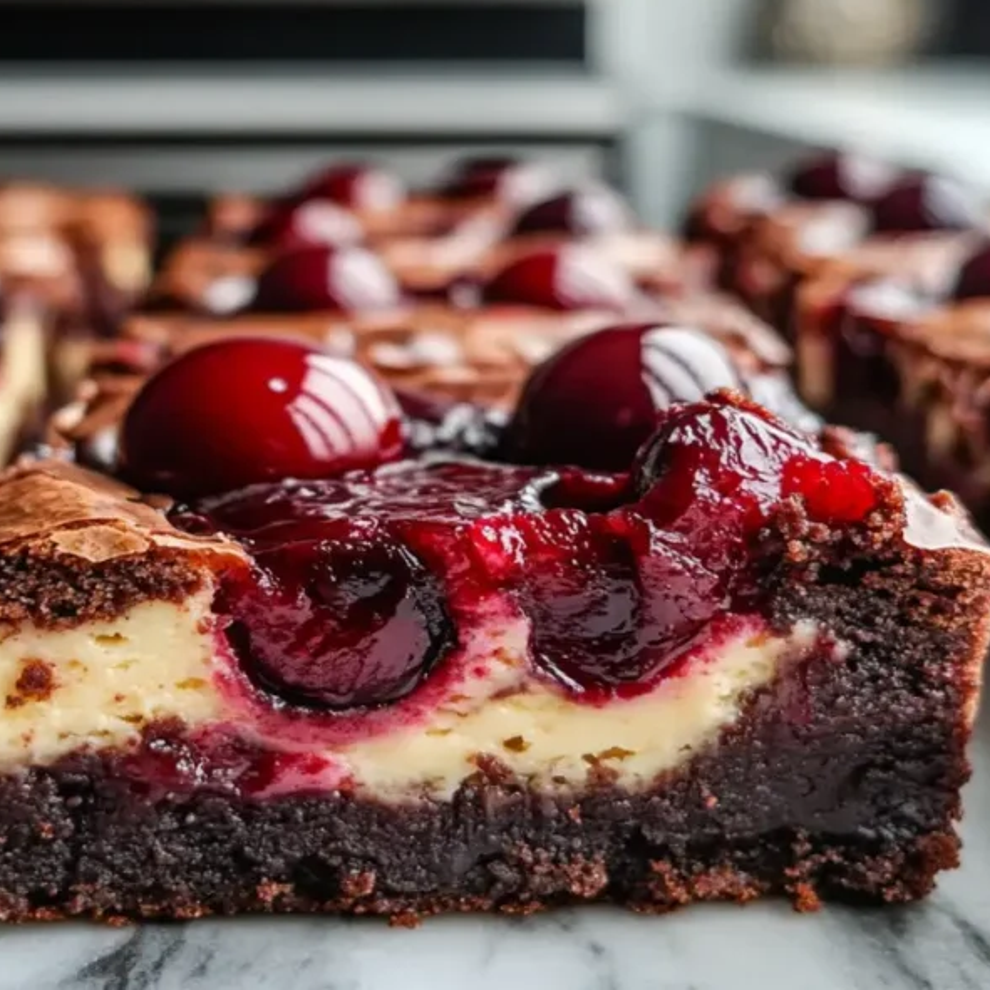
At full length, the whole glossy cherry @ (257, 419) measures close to 2 cm.
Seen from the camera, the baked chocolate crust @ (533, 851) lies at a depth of 18 cm.
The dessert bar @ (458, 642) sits 18 cm from the camera.
